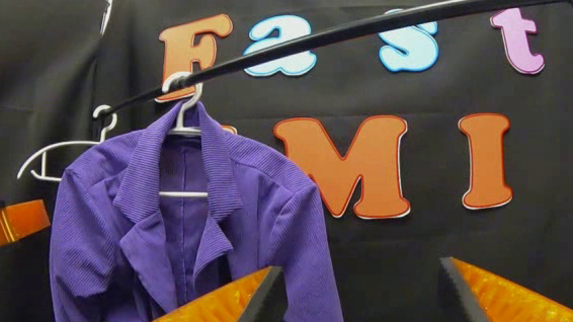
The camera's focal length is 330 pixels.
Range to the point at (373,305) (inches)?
around 34.1 inches

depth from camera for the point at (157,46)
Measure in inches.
around 43.3 inches

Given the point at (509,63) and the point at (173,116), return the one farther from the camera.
the point at (509,63)

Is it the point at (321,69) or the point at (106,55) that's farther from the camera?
the point at (106,55)

